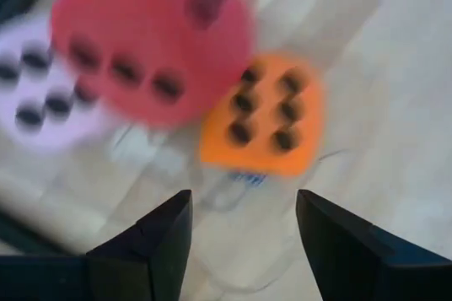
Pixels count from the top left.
What distance separates the pale pink die at pixel (29,80) from the camera?
About 0.179 m.

Looking at the gripper, is the pale pink die at pixel (29,80) off to its left or its right?
Left.

How far vertically does the pale pink die at pixel (29,80) sit from the gripper's forward line, in the gripper's own frame?
0.041 m up.

